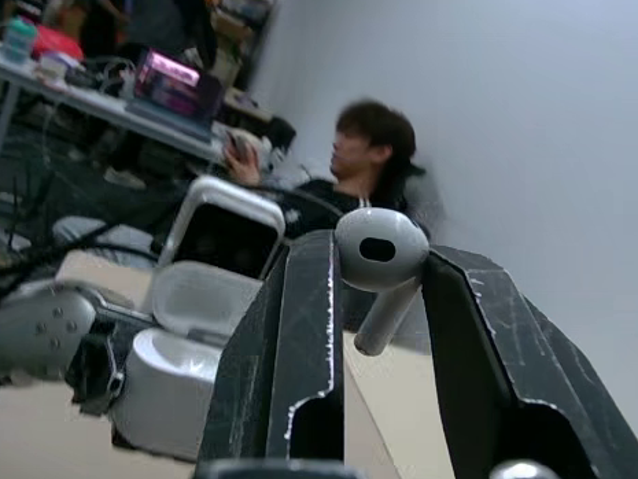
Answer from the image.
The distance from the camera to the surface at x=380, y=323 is 0.118 metres.
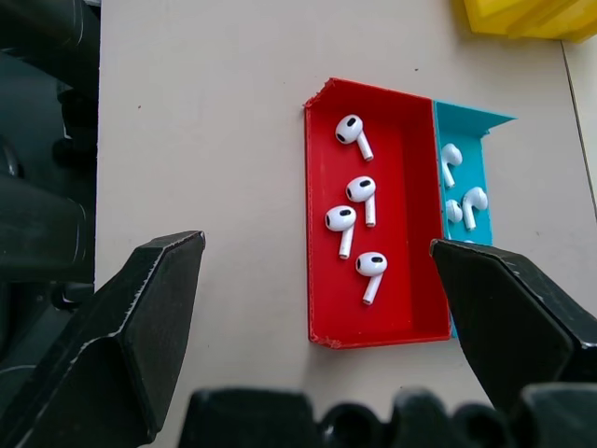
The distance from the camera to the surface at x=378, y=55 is 0.264 metres.
